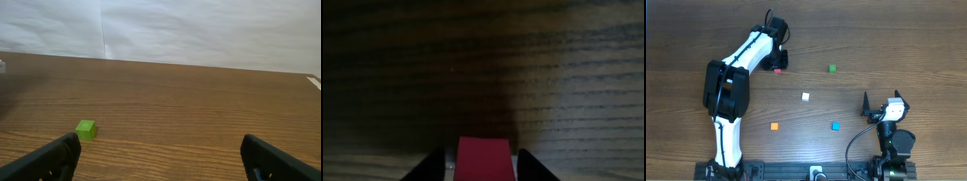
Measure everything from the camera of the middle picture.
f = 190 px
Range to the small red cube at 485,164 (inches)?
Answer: It's 3 inches away.
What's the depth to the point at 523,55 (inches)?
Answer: I'd estimate 3 inches.
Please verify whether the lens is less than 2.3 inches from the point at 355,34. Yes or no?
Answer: No
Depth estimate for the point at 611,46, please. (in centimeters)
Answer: 8 centimeters from the camera.
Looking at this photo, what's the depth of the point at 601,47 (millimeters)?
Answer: 80 millimeters or so.
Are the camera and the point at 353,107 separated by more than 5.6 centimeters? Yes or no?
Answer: Yes
